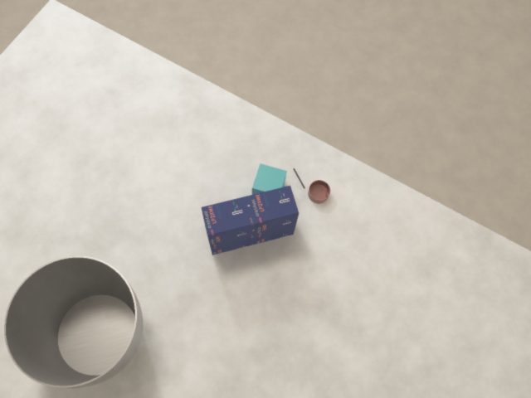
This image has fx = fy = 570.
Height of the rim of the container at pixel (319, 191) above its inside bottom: 1.7 centimeters
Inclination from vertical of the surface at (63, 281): 8 deg
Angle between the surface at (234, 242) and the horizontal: 90 deg
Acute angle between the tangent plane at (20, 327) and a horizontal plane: 86 deg
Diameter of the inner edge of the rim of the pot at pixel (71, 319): 17.1 centimeters
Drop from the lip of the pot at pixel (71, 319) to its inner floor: 15.1 centimeters
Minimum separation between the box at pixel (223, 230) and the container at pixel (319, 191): 4.6 centimeters
